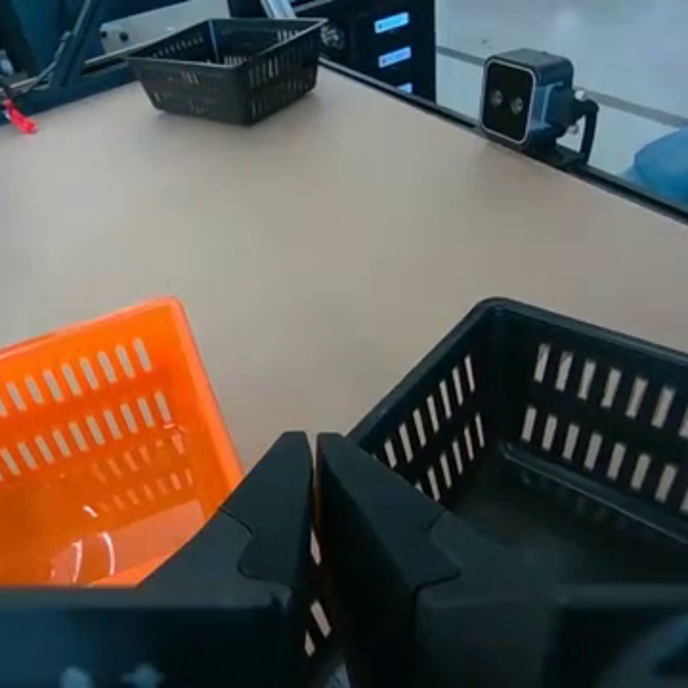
Relative to the end effector, the black basket at (633, 459) falls on the right.
Relative to where the gripper currently aims, the orange basket at (2, 459) lies 10.9 cm to the left and 6.7 cm down.
In the wrist view, the vertical jog that puts the tool tip in line with the black basket at (633, 459) is 3.7 cm down.
